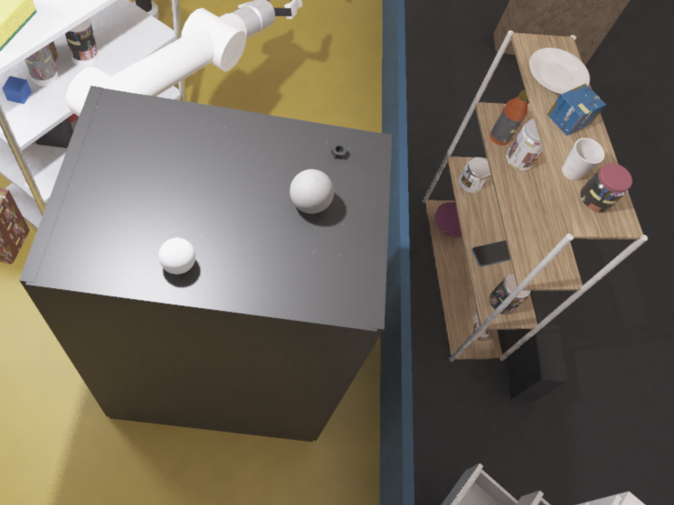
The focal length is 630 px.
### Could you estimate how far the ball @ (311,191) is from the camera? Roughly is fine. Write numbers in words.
Seventy-eight centimetres

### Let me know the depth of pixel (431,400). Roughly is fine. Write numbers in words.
Two hundred eight centimetres

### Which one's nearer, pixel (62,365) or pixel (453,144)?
Pixel (62,365)

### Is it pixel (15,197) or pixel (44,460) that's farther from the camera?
Pixel (15,197)

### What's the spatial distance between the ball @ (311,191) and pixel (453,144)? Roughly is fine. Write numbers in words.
One hundred forty-six centimetres

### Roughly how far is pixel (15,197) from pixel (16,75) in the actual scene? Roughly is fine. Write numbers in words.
Thirty-seven centimetres

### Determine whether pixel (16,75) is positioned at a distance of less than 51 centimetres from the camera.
No

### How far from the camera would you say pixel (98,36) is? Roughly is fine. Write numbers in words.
One hundred twenty-six centimetres

